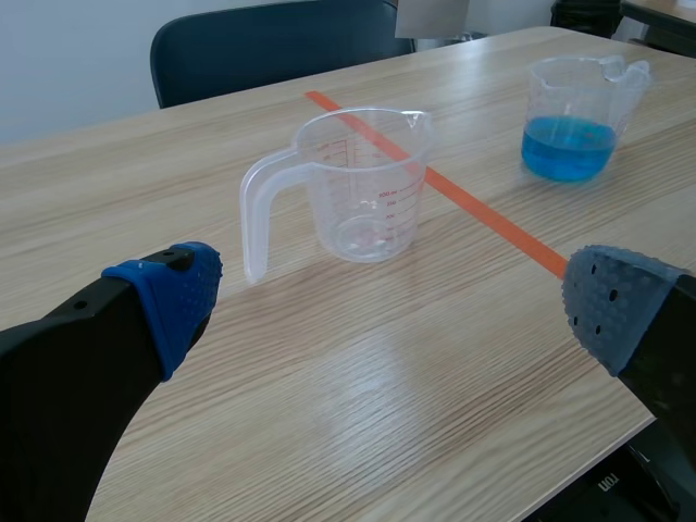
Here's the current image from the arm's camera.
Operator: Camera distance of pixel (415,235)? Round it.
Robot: The depth is 35cm.
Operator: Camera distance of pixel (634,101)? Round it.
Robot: The depth is 34cm.
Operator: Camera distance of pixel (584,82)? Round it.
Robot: The depth is 39cm.
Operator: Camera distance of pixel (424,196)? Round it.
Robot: The depth is 39cm.
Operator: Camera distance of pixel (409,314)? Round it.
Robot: The depth is 28cm.
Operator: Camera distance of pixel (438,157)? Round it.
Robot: The depth is 44cm.
